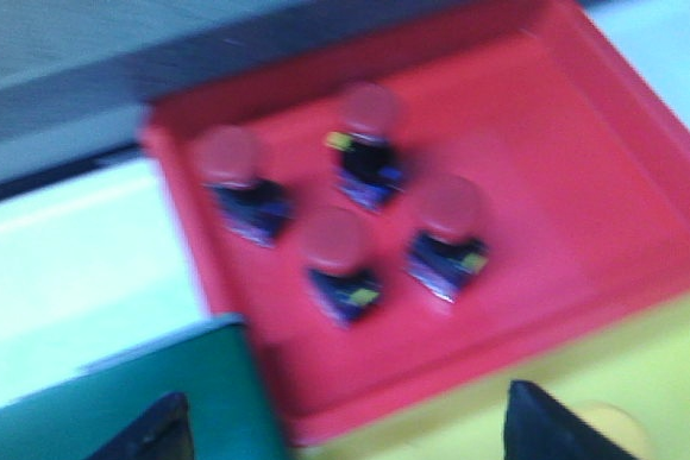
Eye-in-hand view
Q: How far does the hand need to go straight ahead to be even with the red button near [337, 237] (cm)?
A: 19.0 cm
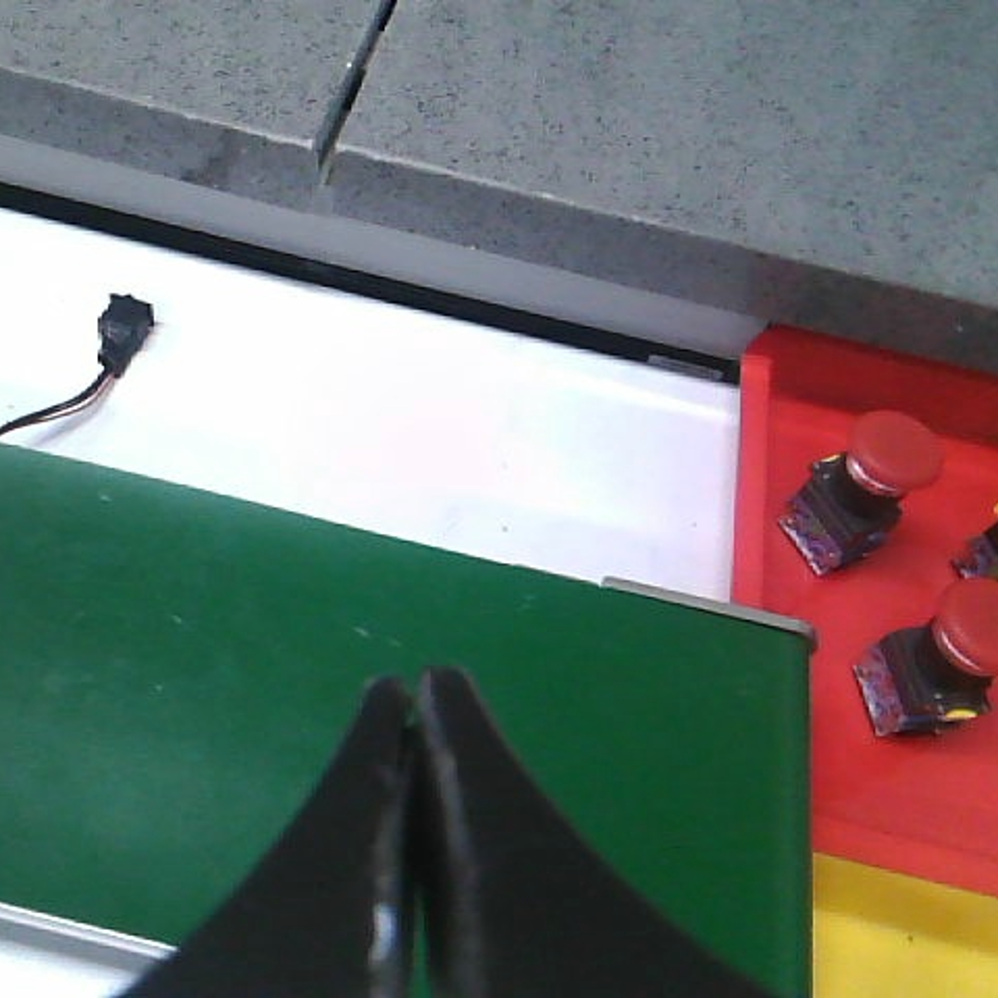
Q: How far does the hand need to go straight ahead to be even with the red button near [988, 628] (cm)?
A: 22.2 cm
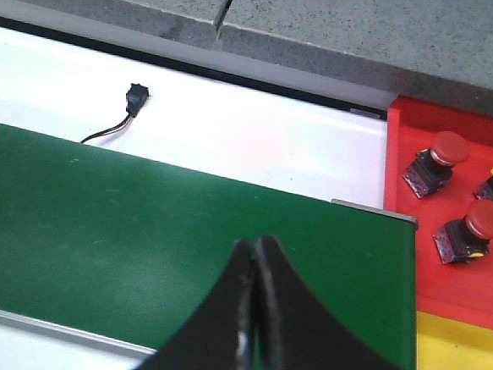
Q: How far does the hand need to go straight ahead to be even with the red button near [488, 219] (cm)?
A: 22.1 cm
